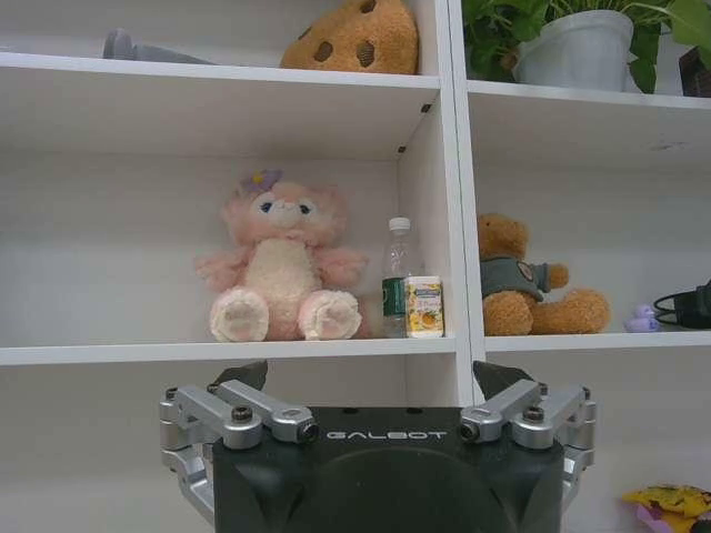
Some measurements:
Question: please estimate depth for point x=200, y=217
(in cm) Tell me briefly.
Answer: About 74.7 centimeters from the camera.

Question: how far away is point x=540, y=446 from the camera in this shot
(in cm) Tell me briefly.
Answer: 11.9 centimeters or so.

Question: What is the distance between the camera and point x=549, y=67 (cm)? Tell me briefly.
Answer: It's roughly 67.0 centimeters from the lens.

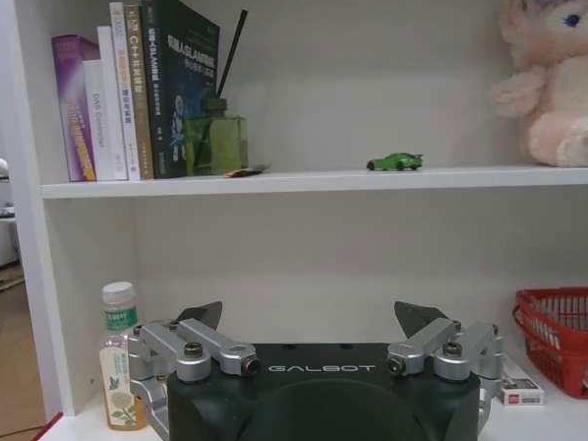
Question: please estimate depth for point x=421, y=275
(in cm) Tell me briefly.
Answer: About 73.3 centimeters from the camera.

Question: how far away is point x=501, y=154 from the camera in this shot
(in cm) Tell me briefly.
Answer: 68.3 centimeters or so.

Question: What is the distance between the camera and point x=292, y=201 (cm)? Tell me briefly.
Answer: It's roughly 73.0 centimeters from the lens.

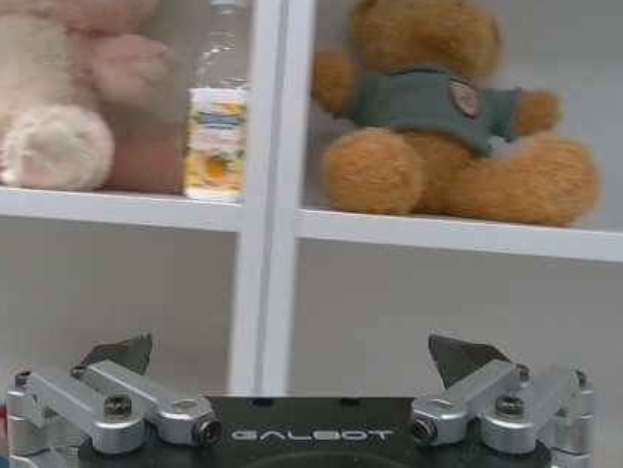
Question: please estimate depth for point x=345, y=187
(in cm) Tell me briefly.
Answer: About 39.9 centimeters from the camera.

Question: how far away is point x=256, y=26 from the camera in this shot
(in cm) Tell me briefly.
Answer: 37.5 centimeters or so.

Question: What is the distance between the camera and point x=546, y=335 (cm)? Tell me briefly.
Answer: It's roughly 63.9 centimeters from the lens.

